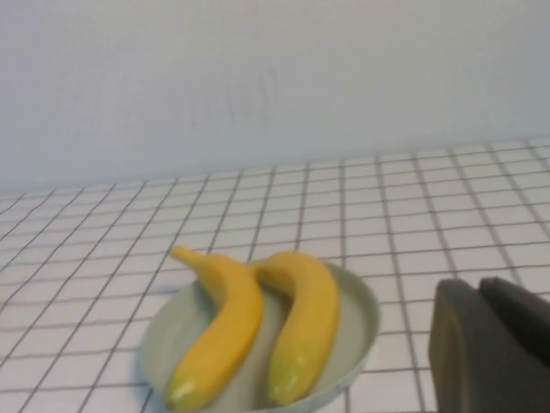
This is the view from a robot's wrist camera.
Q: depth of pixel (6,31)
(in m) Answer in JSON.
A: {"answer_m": 0.808}
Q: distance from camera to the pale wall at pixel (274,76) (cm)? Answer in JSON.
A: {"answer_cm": 79.1}
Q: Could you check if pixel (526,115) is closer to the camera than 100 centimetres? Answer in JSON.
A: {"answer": true}
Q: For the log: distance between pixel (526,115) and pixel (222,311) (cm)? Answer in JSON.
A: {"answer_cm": 57.7}
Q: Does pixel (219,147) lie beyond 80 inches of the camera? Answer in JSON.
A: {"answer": false}
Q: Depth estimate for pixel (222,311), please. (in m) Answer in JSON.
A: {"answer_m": 0.428}
